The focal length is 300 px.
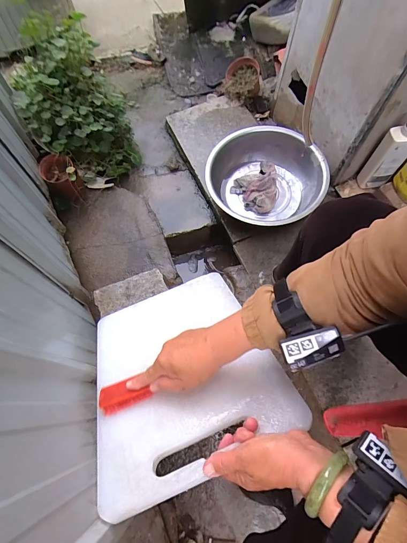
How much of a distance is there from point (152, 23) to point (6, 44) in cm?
60.3

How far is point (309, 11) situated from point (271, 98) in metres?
0.274

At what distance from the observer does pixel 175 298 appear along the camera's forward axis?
670mm

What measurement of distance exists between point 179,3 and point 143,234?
1.193 metres

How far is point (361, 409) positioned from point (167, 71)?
1.345 m

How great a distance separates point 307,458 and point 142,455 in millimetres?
215

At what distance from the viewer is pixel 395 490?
0.298m

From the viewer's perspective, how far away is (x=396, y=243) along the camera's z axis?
276 millimetres

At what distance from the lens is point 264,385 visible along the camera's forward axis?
0.442 metres

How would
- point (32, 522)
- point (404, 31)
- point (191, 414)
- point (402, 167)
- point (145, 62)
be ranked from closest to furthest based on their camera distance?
point (32, 522) → point (191, 414) → point (404, 31) → point (402, 167) → point (145, 62)

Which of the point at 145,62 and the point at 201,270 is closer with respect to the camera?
the point at 201,270

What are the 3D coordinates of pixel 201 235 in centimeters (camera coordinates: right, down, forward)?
(-0.8, -12.3, 101.7)

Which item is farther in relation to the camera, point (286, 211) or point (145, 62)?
point (145, 62)

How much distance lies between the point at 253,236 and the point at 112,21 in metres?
1.143

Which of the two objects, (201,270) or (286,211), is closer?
(286,211)

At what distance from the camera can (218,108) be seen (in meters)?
1.101

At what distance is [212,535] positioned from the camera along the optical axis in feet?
2.077

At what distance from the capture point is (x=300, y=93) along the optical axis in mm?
959

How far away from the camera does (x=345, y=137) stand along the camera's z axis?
33.35 inches

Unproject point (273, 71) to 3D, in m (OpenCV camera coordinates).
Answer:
(0.273, -0.776, 1.161)

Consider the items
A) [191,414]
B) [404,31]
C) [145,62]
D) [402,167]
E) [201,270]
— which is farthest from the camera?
[145,62]

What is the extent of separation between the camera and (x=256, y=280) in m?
0.866

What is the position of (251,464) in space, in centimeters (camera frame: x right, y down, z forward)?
(5.4, 21.8, 33.8)
